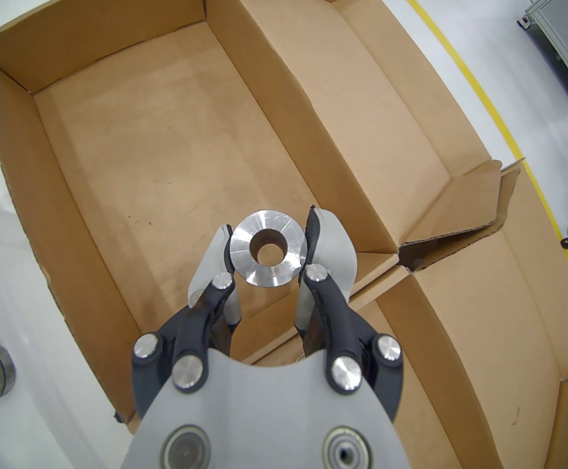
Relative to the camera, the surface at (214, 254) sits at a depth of 10.3 cm.
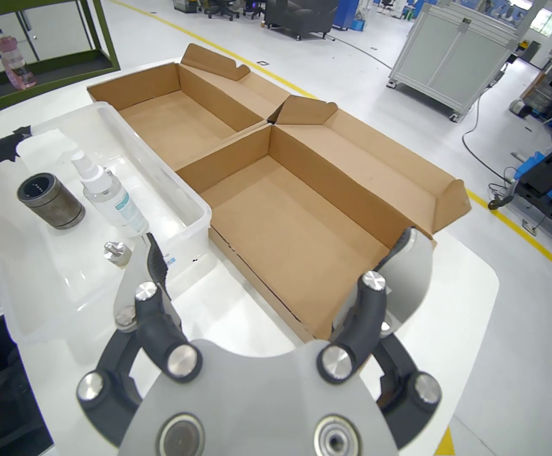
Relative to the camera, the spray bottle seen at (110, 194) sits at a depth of 23.2 cm.
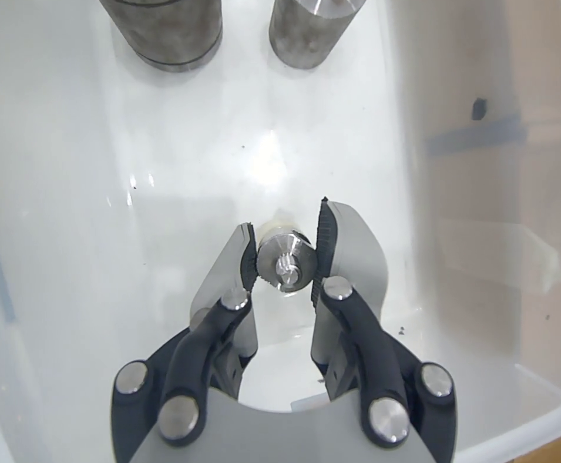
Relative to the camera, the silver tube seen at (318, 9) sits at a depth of 10.9 cm.
